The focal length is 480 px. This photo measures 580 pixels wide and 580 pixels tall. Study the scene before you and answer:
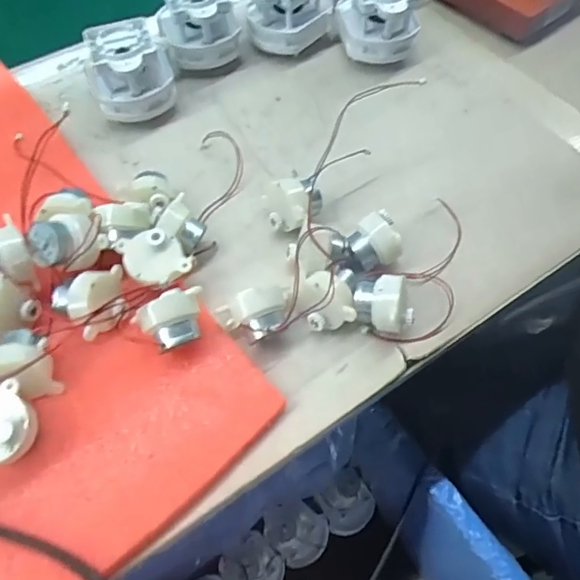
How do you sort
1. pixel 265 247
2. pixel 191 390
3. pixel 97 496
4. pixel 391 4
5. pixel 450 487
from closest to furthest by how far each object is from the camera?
pixel 97 496 → pixel 191 390 → pixel 265 247 → pixel 391 4 → pixel 450 487

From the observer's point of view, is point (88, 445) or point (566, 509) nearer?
point (88, 445)

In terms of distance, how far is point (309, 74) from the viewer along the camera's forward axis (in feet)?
1.261

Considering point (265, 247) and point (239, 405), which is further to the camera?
point (265, 247)

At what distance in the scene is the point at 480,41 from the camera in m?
0.393

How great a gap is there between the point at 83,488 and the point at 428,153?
12.01 inches

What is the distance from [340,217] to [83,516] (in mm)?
219

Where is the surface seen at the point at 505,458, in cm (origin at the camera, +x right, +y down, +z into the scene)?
(17.8, 13.9, 39.7)

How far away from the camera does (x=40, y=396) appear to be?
0.247 meters

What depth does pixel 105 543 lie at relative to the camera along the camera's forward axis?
213 millimetres

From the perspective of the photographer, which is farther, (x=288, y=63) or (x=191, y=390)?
(x=288, y=63)

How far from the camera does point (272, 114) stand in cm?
36.1

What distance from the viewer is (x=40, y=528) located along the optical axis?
215 mm

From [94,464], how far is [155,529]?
0.043m

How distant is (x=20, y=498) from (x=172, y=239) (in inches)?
5.67

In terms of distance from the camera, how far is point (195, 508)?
228mm

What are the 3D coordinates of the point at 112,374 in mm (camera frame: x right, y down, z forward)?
(-93, 45, 253)

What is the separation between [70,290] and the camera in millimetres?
254

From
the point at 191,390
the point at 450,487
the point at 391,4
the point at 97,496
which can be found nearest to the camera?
the point at 97,496

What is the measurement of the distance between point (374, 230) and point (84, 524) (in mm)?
209

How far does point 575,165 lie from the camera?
1.132 feet

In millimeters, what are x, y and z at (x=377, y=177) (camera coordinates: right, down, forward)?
(60, -77, 333)

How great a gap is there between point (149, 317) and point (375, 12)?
279mm
